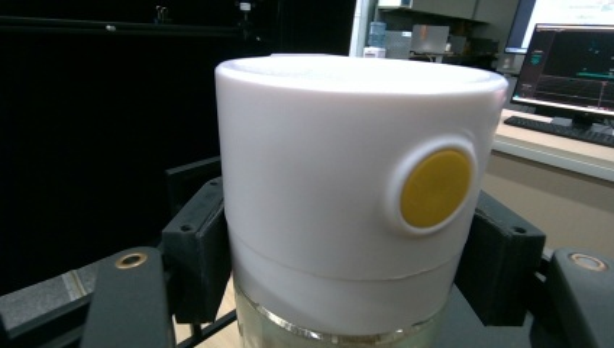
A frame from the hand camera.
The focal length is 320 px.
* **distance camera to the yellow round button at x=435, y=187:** 2.1in
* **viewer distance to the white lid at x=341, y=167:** 2.0in
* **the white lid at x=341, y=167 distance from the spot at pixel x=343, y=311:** 1.2in
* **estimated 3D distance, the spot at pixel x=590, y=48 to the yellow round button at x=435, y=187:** 75.3in
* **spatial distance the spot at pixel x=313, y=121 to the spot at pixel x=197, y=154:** 56.7in
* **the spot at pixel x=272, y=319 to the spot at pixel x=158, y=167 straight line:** 53.6in
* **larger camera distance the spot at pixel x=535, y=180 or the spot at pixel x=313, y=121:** the spot at pixel x=535, y=180
